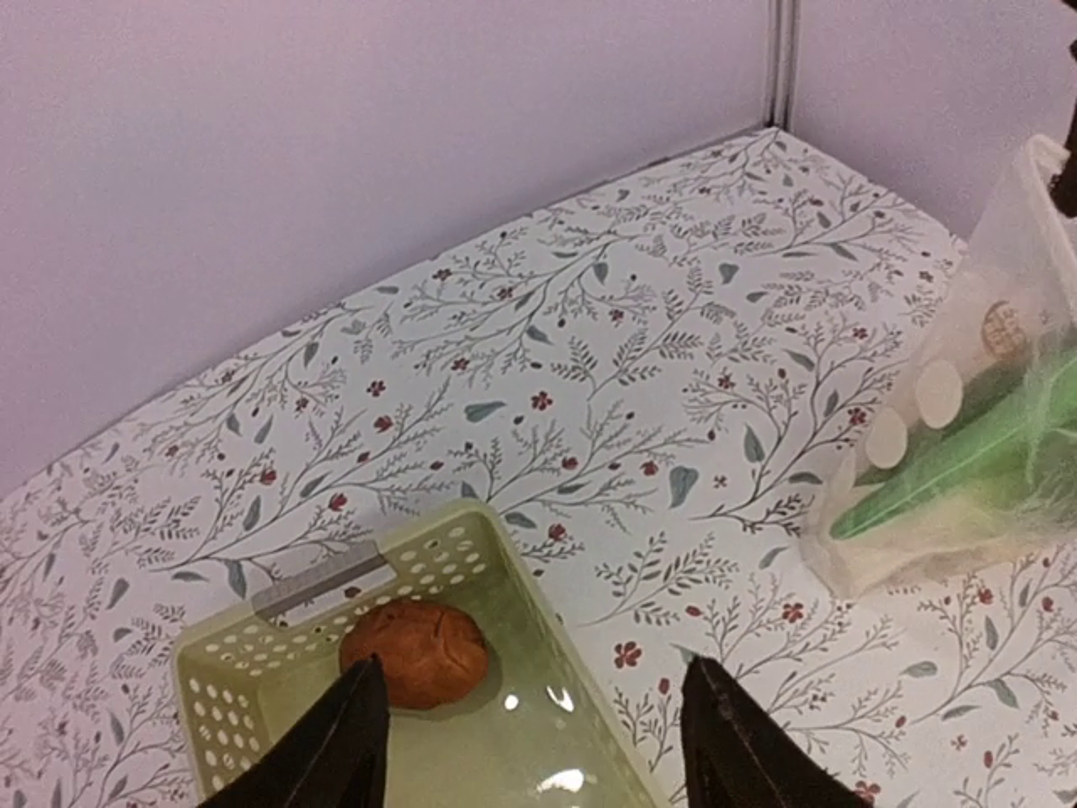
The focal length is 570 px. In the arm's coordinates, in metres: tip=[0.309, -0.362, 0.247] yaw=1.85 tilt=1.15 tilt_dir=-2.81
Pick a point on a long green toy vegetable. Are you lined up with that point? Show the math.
Long green toy vegetable: pixel (997, 445)
Going straight down, the gripper lands at: (585, 762)
Offset right in the image ≈ 0.206 m
Offset up in the image ≈ 0.094 m
Image right, in the arm's axes = (cos(yaw), sin(yaw)) = (cos(1.85), sin(1.85)) = (-0.276, 0.961)
Image up, in the arm's axes = (-sin(yaw), cos(yaw)) = (-0.961, -0.276)
Move = offset right × image right + offset up × image up = 0.206 × (-0.276, 0.961) + 0.094 × (-0.961, -0.276) = (-0.147, 0.172) m
New position = tip + move = (0.309, -0.362) + (-0.147, 0.172) = (0.162, -0.190) m
Distance to move = √((-0.147)² + 0.172²) = 0.226 m
Lined up (within 0.02 m)? 0.226 ≥ 0.02, so no
